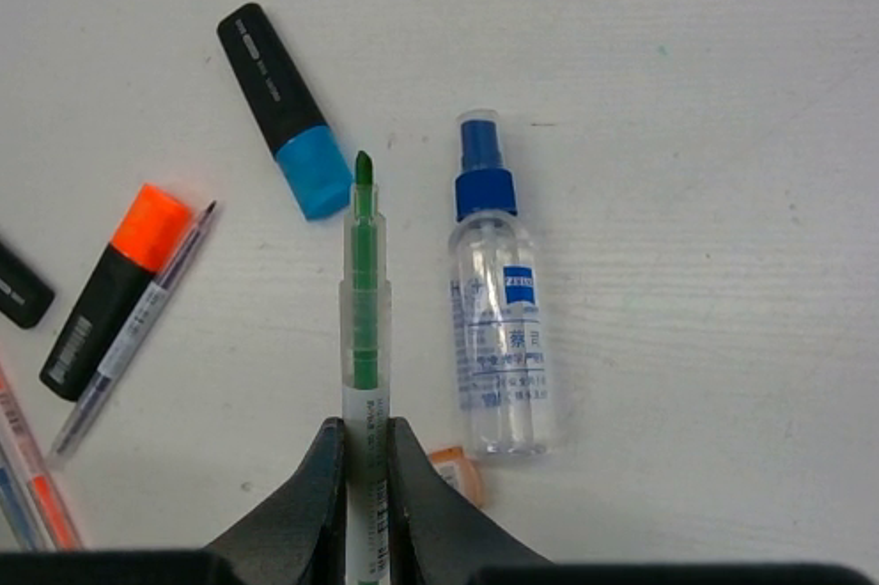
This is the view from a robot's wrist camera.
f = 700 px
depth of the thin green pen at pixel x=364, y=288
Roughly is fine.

I'd estimate 0.13 m.

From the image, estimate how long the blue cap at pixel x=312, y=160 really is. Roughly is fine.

About 0.03 m, I think.

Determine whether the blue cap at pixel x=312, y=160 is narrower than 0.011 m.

no

